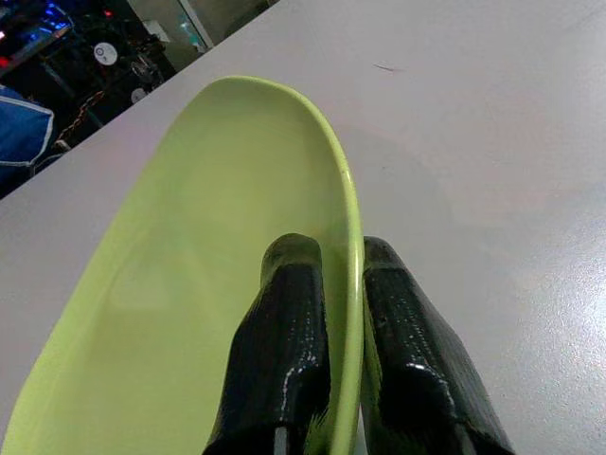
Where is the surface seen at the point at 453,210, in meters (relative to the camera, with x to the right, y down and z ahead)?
(0.067, -0.005, 0.171)

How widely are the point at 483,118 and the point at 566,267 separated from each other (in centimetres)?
10.8

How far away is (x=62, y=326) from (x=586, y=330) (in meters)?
0.234

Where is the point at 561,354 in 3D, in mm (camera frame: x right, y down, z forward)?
(76, 39, 112)

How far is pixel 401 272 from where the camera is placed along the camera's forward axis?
73 millimetres

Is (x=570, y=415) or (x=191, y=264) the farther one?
(x=191, y=264)

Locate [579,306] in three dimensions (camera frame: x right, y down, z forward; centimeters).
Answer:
(8.5, 2.6, 11.7)

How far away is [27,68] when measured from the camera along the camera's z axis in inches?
34.99

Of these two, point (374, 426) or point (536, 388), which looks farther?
point (536, 388)

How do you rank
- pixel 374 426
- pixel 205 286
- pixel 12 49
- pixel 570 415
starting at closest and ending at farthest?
pixel 374 426
pixel 570 415
pixel 205 286
pixel 12 49

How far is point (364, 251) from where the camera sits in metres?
0.080

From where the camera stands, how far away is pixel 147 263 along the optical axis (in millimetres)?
190

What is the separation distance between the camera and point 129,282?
0.195 meters

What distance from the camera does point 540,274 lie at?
0.131 m

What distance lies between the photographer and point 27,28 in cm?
88.8

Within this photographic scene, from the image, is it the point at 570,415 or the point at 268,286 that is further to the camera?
the point at 570,415

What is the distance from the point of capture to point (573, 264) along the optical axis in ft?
0.415

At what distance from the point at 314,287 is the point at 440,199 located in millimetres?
128

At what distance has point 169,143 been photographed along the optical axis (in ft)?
0.649

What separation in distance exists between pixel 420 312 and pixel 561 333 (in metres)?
0.079

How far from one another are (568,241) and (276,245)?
11.0 cm

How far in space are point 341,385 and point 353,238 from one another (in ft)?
0.097

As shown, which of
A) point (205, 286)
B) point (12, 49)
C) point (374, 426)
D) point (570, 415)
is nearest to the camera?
point (374, 426)
